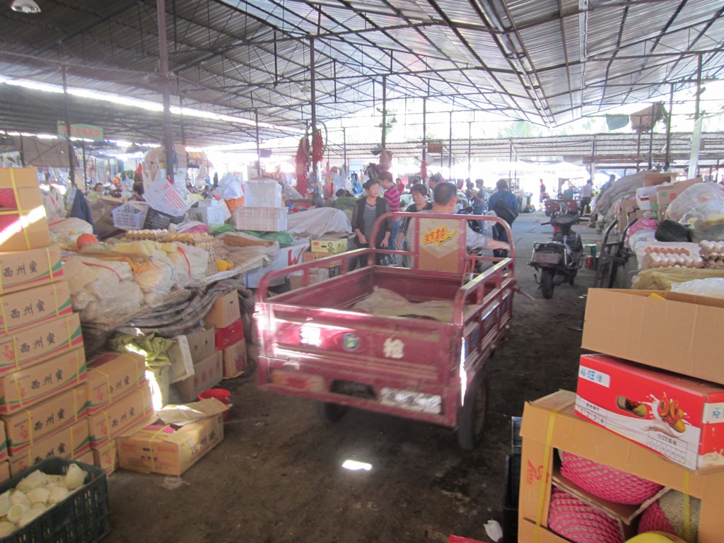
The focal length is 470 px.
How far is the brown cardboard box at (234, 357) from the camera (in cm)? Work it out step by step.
Endpoints: (234, 343), (236, 377)
Physical size ≈ 34.4 cm
Size in the image = √((236 − 234)² + (377 − 343)²) = 34 px
Depth = focal length × physical size ÷ size in the image = 470 × 34.4 ÷ 34 = 475.5 cm
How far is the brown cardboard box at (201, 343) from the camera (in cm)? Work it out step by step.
Endpoints: (199, 328), (206, 357)
Physical size ≈ 27.3 cm
Size in the image = √((206 − 199)² + (357 − 328)²) = 30 px
Depth = focal length × physical size ÷ size in the image = 470 × 27.3 ÷ 30 = 427.7 cm
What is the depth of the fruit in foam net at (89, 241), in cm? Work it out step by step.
Endpoints: (76, 244), (97, 238)
Physical size ≈ 19.4 cm
Size in the image = √((97 − 76)² + (244 − 238)²) = 22 px
Depth = focal length × physical size ÷ size in the image = 470 × 19.4 ÷ 22 = 414.5 cm
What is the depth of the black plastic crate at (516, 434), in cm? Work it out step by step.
Endpoints: (516, 416), (516, 453)
Physical size ≈ 20.2 cm
Size in the image = 453 − 416 = 37 px
Depth = focal length × physical size ÷ size in the image = 470 × 20.2 ÷ 37 = 256.6 cm
